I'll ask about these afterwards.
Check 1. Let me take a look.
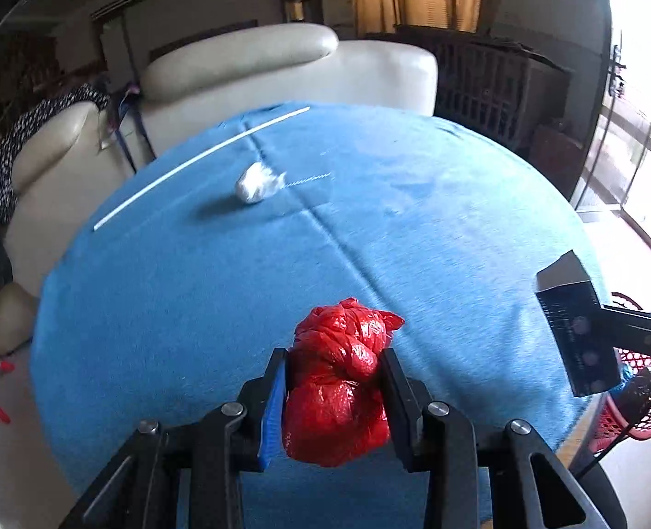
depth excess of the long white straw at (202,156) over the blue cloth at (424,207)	18.6 centimetres
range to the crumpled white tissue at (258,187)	33.9 centimetres
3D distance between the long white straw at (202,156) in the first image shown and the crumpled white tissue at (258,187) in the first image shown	27.0 centimetres
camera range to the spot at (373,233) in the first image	29.6 centimetres
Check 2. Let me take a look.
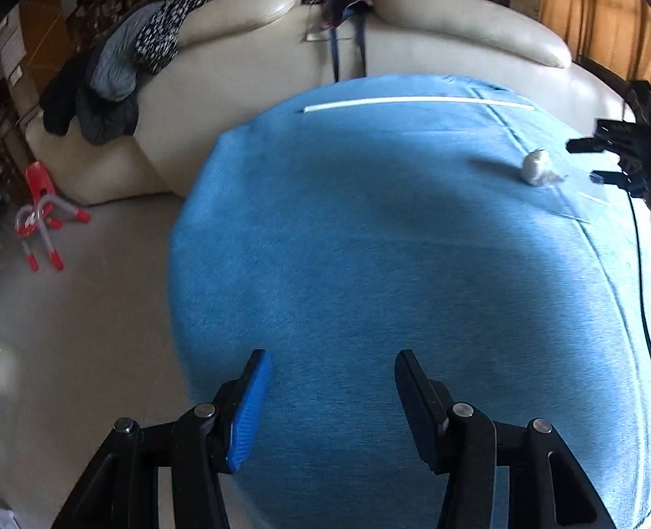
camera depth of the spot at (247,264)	20.5 centimetres
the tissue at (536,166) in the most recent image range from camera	24.3 centimetres
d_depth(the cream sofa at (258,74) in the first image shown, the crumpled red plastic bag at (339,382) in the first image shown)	50.2 centimetres
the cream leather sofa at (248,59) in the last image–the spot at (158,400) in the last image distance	101.3 centimetres
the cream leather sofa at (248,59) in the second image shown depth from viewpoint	57.0 centimetres
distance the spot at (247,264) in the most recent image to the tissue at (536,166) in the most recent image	32.2 centimetres
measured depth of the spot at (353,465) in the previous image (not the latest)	14.7 centimetres
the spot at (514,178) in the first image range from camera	37.5 centimetres
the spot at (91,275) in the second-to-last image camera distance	29.8 centimetres
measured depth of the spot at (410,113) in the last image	37.5 centimetres
